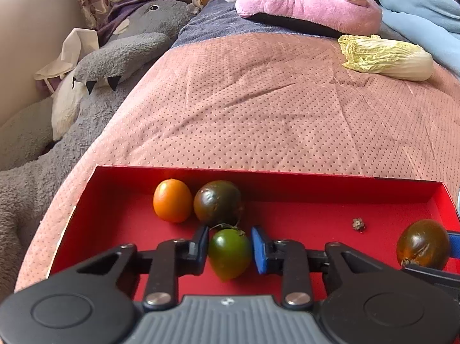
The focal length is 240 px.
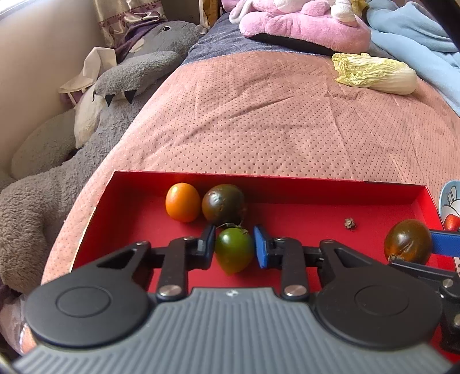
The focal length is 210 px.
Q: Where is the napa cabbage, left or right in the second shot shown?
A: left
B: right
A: B
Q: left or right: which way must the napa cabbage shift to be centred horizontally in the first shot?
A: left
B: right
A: A
